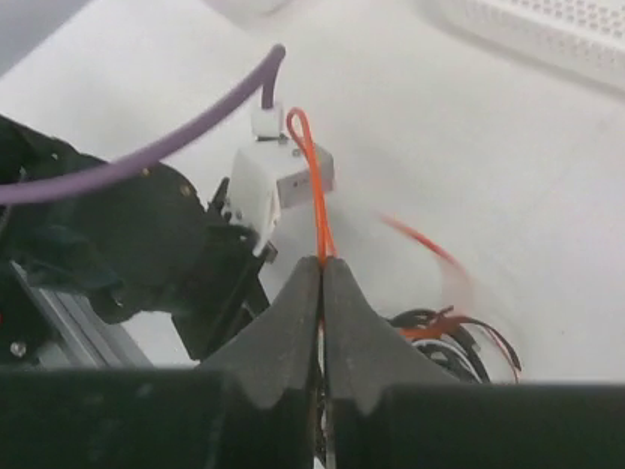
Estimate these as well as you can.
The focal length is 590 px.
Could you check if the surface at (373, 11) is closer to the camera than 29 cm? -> nope
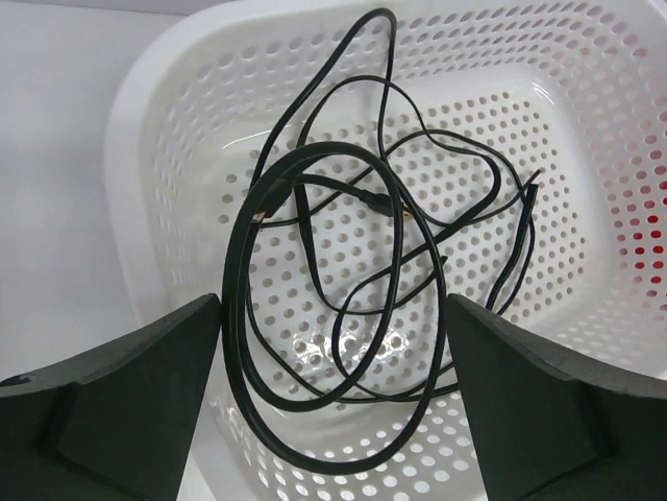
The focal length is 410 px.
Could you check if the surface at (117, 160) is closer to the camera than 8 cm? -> nope
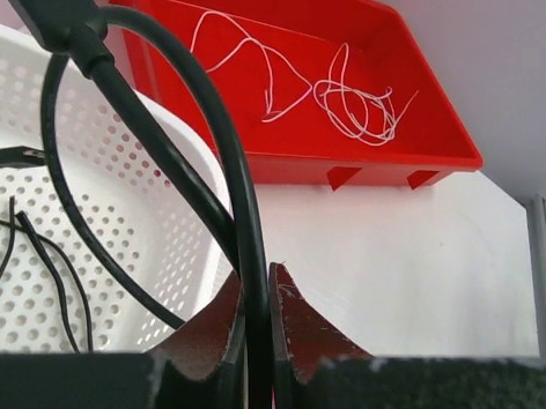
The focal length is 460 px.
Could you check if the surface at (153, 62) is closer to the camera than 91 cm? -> yep
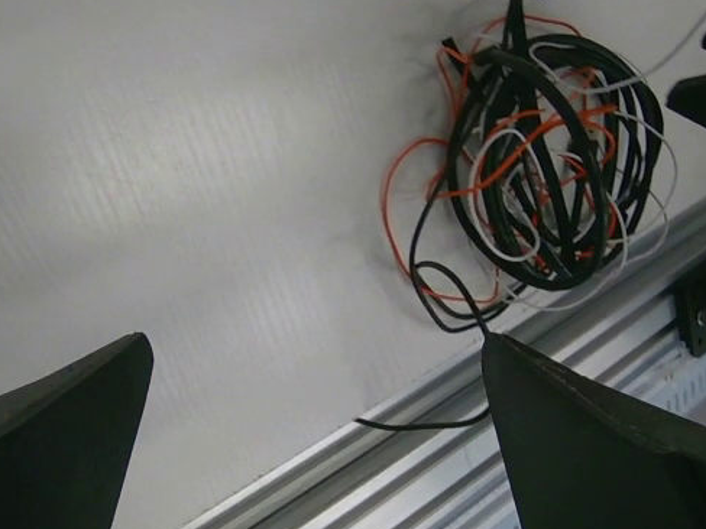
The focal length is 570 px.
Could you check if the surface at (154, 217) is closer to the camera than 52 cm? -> yep
